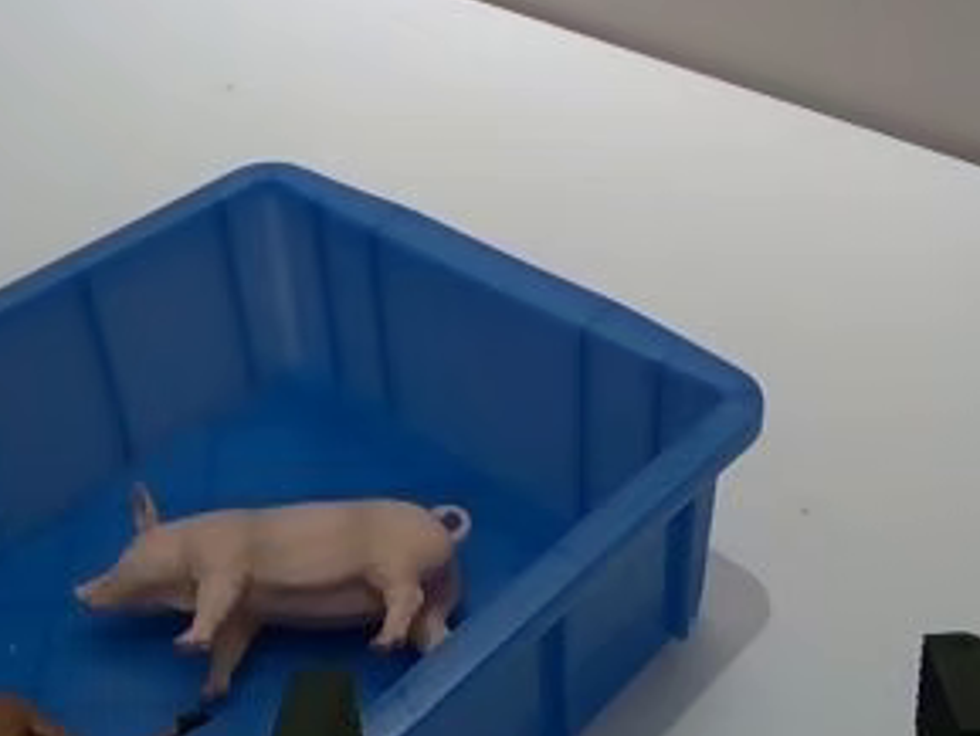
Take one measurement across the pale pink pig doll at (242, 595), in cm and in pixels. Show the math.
Real size ~ 9.3 cm
Endpoints: (79, 586), (452, 607)
Size in the image = sqrt((452 - 79)**2 + (607 - 586)**2) = 374 px
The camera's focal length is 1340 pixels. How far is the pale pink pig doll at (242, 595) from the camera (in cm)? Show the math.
Distance = focal length * real size / size in the image = 1340 * 9.3 / 374 = 33.3 cm
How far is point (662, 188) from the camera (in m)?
0.516
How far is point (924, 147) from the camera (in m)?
0.544
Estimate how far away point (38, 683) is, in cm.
32.5
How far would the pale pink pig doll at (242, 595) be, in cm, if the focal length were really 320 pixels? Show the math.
Distance = focal length * real size / size in the image = 320 * 9.3 / 374 = 8.0 cm
